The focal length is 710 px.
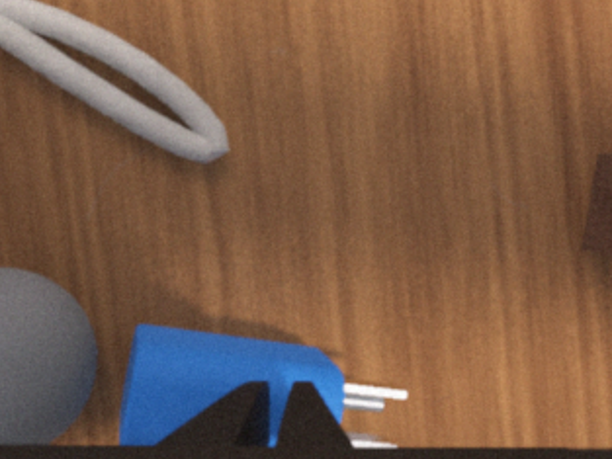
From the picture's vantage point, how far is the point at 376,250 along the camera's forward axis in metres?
0.189

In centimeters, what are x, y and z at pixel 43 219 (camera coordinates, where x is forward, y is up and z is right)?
(16.9, 0.2, -6.2)

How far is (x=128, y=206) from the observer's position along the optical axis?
17.4 centimetres

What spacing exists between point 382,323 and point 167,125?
0.076 m

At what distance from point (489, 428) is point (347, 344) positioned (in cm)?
5.0

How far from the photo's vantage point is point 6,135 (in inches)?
6.54

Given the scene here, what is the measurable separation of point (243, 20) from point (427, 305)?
8.9 centimetres

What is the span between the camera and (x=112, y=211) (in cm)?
17.3

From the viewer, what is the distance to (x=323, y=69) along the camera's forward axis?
0.599ft

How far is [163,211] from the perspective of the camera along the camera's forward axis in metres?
0.176

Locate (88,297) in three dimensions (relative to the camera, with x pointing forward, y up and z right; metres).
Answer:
(0.173, -0.016, -0.052)

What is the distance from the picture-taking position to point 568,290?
204mm

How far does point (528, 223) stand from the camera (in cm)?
19.9

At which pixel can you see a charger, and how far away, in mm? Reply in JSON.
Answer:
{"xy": [221, 364], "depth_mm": 151}
